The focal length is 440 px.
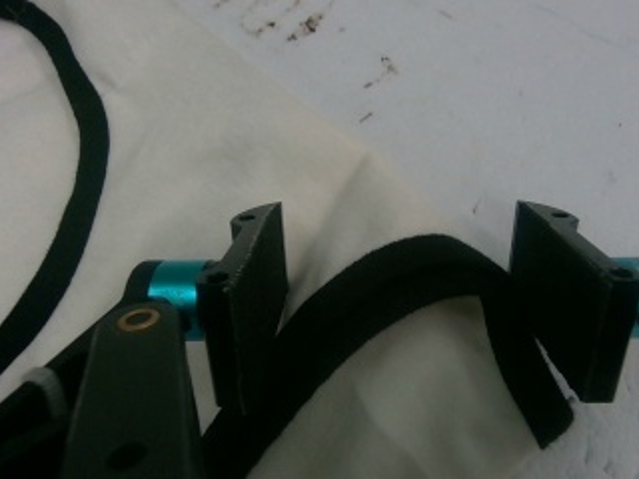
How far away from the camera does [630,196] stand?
110 mm

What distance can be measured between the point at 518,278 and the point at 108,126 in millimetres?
123

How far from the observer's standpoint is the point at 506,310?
0.274 ft

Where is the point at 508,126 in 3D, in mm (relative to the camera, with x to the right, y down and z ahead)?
(56, -33, 123)

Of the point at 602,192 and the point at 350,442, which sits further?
the point at 602,192

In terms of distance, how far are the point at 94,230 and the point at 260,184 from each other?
0.149 feet

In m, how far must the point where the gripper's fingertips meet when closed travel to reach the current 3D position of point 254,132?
0.056

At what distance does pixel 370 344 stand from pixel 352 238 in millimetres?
34

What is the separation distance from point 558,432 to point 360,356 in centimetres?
4.6

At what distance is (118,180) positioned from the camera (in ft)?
0.418

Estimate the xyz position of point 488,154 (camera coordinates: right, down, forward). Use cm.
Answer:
(4.8, -2.4, 12.0)

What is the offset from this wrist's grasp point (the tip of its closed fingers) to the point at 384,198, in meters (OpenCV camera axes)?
(-0.001, -0.017, 0.004)

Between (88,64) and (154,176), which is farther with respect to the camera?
(88,64)

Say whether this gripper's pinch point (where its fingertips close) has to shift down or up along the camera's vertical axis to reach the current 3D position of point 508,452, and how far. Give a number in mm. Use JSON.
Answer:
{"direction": "down", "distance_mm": 38}

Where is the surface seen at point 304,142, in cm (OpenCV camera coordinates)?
(-0.4, -2.8, 12.7)

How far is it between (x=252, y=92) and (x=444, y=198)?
2.68 inches

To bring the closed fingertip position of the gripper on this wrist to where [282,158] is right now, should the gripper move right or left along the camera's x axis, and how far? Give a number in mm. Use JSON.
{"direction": "left", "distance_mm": 28}

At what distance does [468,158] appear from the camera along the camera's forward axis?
0.393 ft

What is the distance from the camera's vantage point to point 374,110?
0.426 ft

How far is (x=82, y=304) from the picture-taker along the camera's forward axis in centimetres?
11.2

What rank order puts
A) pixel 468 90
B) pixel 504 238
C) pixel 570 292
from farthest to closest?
pixel 468 90 → pixel 504 238 → pixel 570 292

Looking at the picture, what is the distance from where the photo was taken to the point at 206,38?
0.149 meters

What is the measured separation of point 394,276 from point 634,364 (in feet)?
0.194

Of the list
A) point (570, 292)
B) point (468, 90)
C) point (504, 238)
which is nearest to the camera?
point (570, 292)

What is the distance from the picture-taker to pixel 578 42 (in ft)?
0.440

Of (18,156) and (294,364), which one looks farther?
(18,156)

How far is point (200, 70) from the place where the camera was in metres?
0.143
